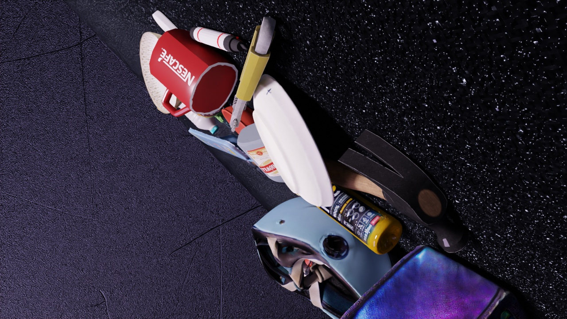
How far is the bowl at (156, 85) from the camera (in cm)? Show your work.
Endpoints: (145, 32), (168, 113)
Real size: about 15.3 cm
Size in the image = sqrt((168 - 145)^2 + (113 - 32)^2) = 84 px
Focal length: about 410 px
Distance from the camera = focal length * real size / size in the image = 410 * 15.3 / 84 = 74.7 cm
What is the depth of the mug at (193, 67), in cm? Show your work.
Endpoints: (156, 42), (228, 98)
Real size: about 13.2 cm
Size in the image = sqrt((228 - 156)^2 + (98 - 42)^2) = 91 px
Distance from the camera = focal length * real size / size in the image = 410 * 13.2 / 91 = 59.5 cm
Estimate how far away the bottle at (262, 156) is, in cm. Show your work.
Endpoints: (250, 124), (280, 182)
Real size: about 10.9 cm
Size in the image = sqrt((280 - 250)^2 + (182 - 124)^2) = 65 px
Distance from the camera = focal length * real size / size in the image = 410 * 10.9 / 65 = 68.8 cm
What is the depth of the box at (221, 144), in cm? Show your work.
Endpoints: (188, 131), (247, 156)
Real size: about 13.9 cm
Size in the image = sqrt((247 - 188)^2 + (156 - 131)^2) = 64 px
Distance from the camera = focal length * real size / size in the image = 410 * 13.9 / 64 = 89.0 cm
